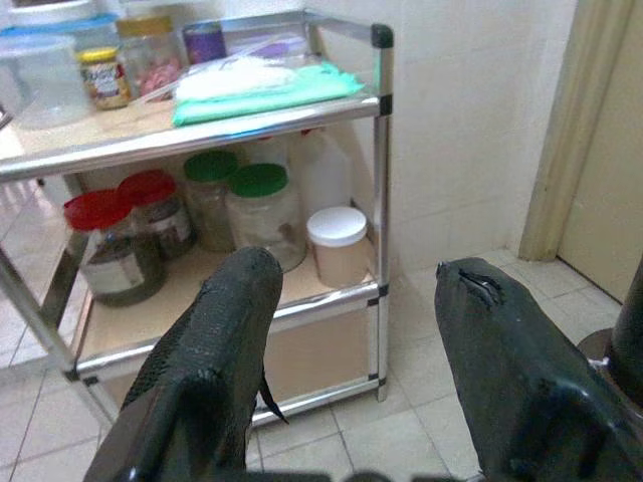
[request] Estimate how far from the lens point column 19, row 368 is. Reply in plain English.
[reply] 106.5 centimetres from the camera.
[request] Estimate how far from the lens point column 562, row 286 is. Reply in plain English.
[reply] 118.5 centimetres from the camera.
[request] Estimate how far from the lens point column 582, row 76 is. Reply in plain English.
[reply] 96.6 centimetres from the camera.
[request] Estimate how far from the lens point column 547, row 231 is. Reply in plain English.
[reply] 121.0 centimetres from the camera.
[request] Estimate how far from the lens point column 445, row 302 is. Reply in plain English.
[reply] 9.6 centimetres from the camera.
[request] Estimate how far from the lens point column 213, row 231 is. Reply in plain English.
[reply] 87.7 centimetres from the camera.
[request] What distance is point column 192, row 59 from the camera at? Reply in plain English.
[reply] About 68.4 centimetres from the camera.
